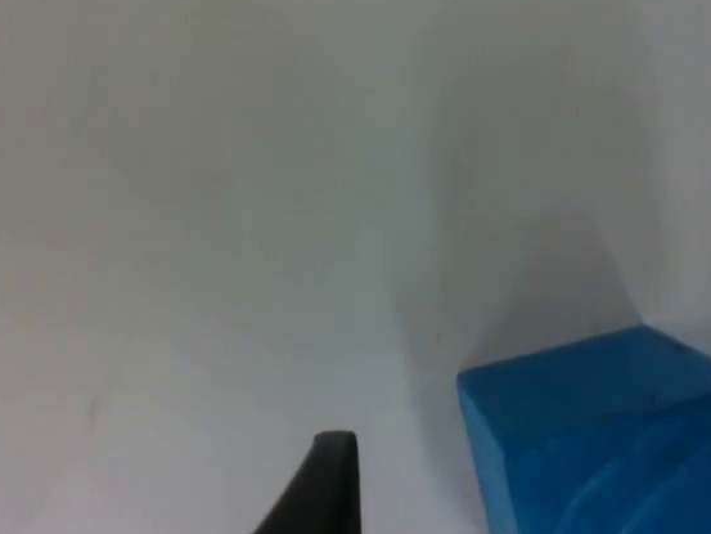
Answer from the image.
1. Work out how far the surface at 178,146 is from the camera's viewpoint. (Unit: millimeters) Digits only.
192
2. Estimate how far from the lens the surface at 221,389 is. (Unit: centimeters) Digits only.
19.7
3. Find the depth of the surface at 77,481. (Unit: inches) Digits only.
7.8
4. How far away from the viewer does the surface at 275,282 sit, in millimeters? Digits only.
196
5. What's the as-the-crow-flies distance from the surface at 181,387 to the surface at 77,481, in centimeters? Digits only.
3.4
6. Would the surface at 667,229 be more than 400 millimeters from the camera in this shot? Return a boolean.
false
